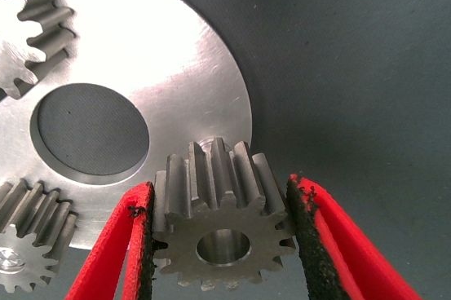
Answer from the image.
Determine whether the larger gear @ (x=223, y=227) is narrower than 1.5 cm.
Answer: No.
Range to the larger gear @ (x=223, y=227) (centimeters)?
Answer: Its depth is about 8 cm.
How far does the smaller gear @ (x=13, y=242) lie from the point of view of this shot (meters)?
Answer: Around 0.12 m.
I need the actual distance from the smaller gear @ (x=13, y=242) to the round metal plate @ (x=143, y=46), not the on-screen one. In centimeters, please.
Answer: Roughly 9 cm.
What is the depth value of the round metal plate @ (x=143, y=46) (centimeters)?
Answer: 12 cm, roughly.
